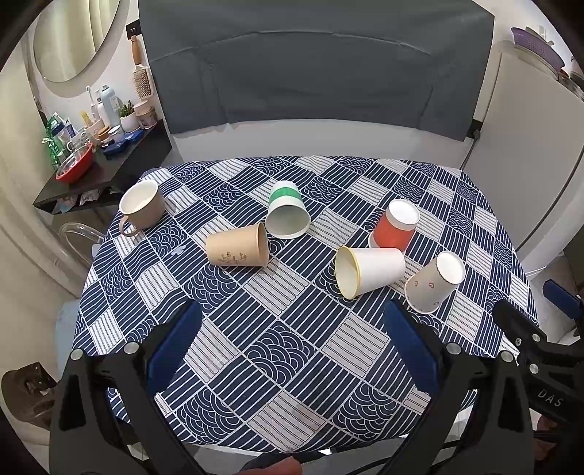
Which side of the green-banded cup at <287, 212>, right or left, should a spoon go if it must sit between the green-banded cup at <287, 212> and the white heart-print cup at <434, 281> in the picture?
=> right
Would the white heart-print cup at <434, 281> have to move leftward in the picture to reach its centre?
=> yes
Would moving the kraft brown cup at <237, 247> leftward in the camera view bring it horizontally closer to the orange cup at <396, 227>?
=> no
To move the orange cup at <396, 227> farther from the middle of the picture, which way would it have to go, left or right?
=> right
